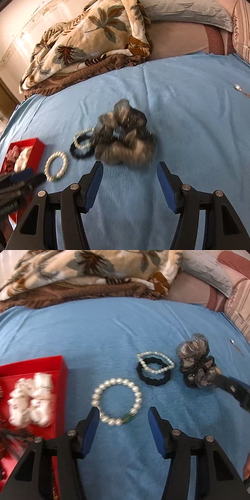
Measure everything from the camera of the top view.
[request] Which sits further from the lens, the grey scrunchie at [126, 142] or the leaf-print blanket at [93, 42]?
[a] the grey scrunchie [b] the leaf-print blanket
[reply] [b] the leaf-print blanket
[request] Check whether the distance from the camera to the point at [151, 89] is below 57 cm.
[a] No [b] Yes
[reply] [b] Yes
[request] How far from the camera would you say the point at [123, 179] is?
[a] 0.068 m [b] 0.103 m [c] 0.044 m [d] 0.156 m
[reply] [d] 0.156 m
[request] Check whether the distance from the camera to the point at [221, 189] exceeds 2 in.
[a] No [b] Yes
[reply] [b] Yes
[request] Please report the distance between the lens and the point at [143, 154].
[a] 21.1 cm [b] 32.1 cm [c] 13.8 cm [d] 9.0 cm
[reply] [c] 13.8 cm
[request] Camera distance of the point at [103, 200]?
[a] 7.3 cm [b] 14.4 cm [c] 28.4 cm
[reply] [b] 14.4 cm
